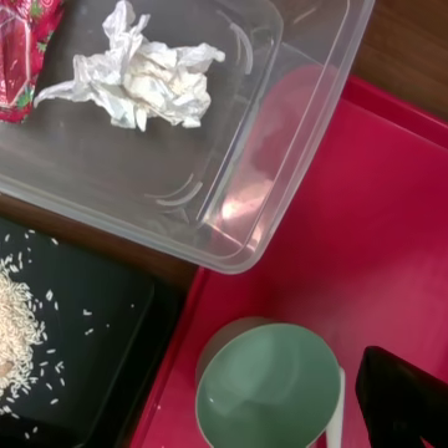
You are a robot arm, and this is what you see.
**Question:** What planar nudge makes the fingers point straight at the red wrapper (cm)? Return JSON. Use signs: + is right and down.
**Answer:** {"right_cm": -9.9, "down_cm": -5.5}

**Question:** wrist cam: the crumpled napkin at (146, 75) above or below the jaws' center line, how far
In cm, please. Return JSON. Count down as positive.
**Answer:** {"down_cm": -4.4}

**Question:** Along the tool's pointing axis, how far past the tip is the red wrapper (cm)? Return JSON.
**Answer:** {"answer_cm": 21.8}

